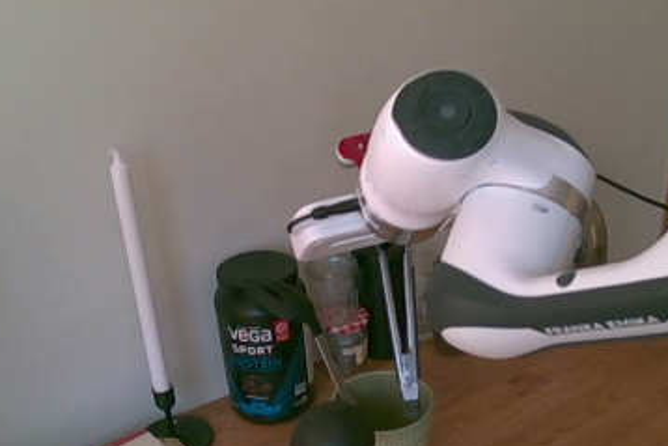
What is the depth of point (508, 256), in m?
0.525
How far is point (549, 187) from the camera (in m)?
0.534
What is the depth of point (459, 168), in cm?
49.5
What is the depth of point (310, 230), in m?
0.657
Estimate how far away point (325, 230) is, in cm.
65.6
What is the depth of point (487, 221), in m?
0.538
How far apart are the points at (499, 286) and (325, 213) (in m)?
0.193
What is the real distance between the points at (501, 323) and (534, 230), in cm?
7.2
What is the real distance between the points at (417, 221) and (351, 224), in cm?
10.7
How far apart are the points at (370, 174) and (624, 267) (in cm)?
19.7
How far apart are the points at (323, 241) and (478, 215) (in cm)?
17.2
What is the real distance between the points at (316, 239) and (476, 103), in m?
0.212
